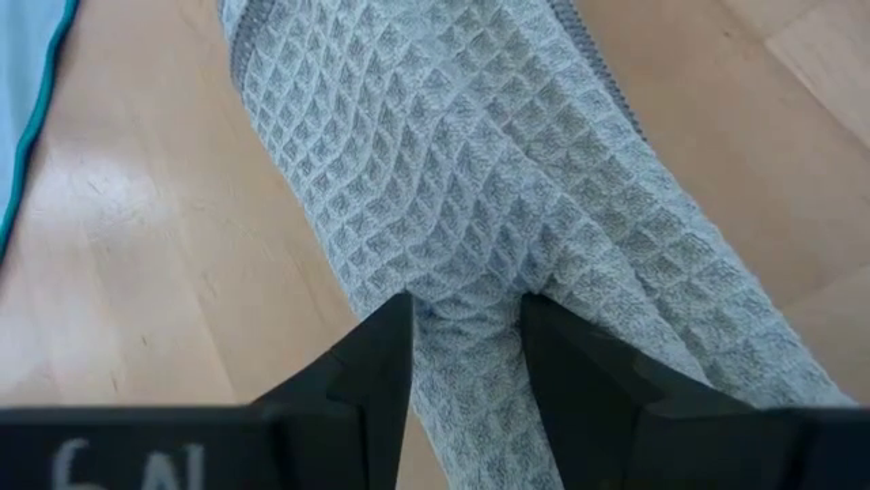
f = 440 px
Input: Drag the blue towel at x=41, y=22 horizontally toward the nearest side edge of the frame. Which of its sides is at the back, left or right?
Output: right
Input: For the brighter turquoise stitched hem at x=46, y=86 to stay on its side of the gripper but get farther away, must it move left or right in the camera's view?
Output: left
